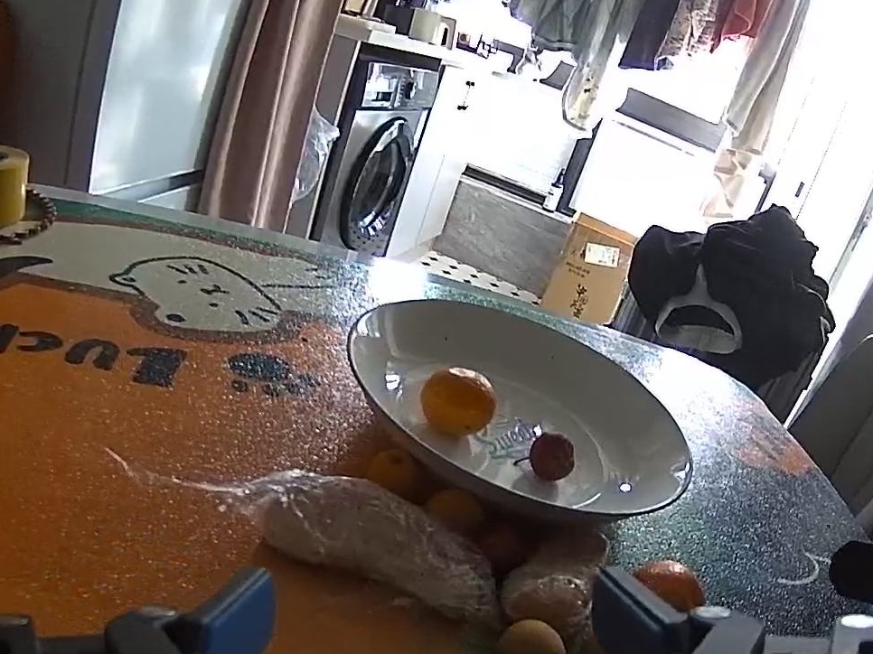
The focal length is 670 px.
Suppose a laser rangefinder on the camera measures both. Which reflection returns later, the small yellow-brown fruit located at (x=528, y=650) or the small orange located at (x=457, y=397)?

the small orange

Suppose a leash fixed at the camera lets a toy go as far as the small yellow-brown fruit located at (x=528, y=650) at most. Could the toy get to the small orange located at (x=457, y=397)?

no

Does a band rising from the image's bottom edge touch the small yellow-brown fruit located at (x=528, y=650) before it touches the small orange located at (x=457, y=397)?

yes

